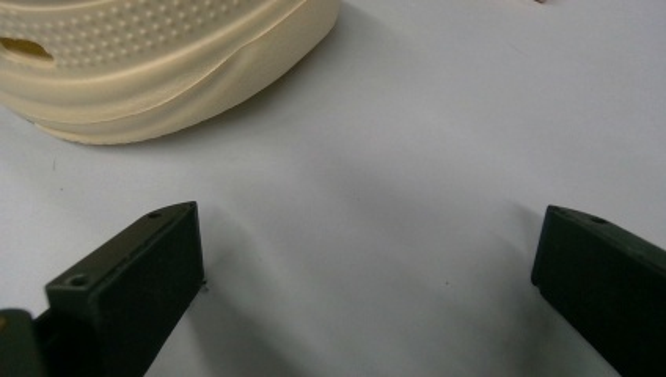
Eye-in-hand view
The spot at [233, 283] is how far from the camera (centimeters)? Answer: 9.7 cm
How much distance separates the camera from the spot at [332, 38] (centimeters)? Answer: 14.0 cm
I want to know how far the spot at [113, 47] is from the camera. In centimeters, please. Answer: 8.0 cm
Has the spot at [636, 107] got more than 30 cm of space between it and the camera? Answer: no
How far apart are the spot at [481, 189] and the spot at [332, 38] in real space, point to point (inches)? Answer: 3.3 in
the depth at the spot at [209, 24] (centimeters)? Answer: 8.5 cm
